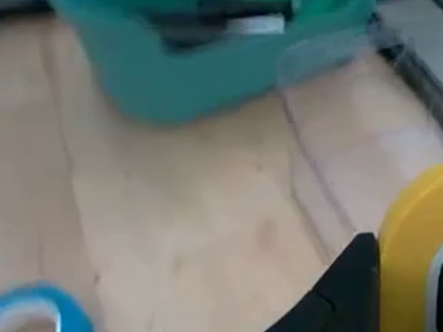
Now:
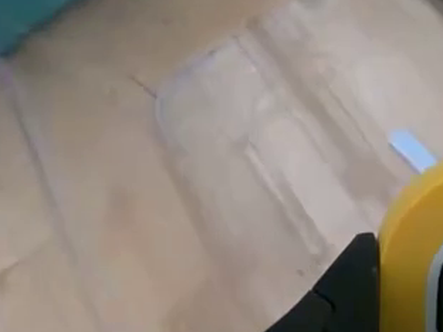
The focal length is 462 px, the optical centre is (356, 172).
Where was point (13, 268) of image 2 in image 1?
[188, 256]
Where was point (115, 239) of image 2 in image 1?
[264, 250]
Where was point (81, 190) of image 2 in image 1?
[240, 217]
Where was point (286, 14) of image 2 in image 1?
[377, 144]
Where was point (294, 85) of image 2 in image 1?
[382, 185]
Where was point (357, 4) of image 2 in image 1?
[419, 149]
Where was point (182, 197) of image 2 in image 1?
[311, 234]
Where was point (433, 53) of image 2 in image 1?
out of view
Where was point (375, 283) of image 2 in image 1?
on the gripper
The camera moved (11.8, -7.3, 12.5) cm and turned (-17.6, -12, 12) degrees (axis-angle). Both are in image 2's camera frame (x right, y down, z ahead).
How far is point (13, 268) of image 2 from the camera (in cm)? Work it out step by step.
Same point in image 1: (188, 256)
Lens distortion: too large to triangulate
Depth: about 21.4 cm
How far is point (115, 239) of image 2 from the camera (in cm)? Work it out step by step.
Same point in image 1: (264, 250)
Lens distortion: small
Without the rotation = (264, 250) rotated by (17.6, 12, -12) degrees = (365, 114)
Shift in x = 365 - 115 = 250 px
Pixels from centre = 365 - 356 = 9 px
Depth = (focal length * move right - pixels from centre * move ahead) / shift = (462 * 11.8 - 9 * 12.5) / 250 = (5451.6 - 112.5) / 250 = 5339.1 / 250 = 21.4 cm
